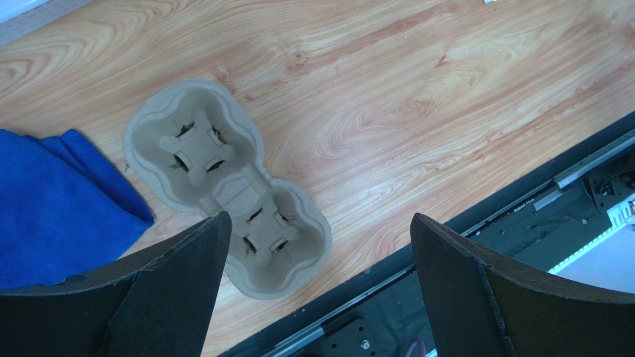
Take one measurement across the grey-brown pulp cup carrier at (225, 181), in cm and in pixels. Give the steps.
True size ≈ 21.7 cm
Edges: (150, 98), (311, 277)
Size in pixels = √((311 - 150)² + (277 - 98)²) = 241 px
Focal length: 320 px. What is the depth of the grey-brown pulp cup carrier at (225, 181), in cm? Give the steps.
Distance = focal length · true size / size in pixels = 320 · 21.7 / 241 = 28.8 cm
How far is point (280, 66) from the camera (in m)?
0.38
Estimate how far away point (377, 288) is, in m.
0.44
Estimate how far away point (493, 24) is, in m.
0.45
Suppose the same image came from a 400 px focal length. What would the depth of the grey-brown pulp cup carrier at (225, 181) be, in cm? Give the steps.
Distance = focal length · true size / size in pixels = 400 · 21.7 / 241 = 36.0 cm
